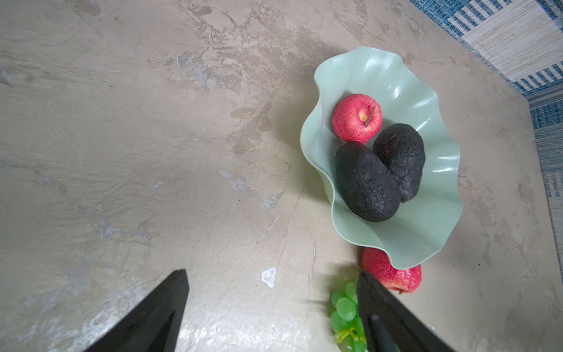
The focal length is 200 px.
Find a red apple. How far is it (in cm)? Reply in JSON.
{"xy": [356, 118], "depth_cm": 22.4}
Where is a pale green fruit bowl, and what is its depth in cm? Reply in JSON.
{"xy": [368, 71], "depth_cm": 24.2}
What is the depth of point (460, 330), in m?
0.288
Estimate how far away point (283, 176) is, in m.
0.226
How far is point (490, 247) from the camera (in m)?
0.361
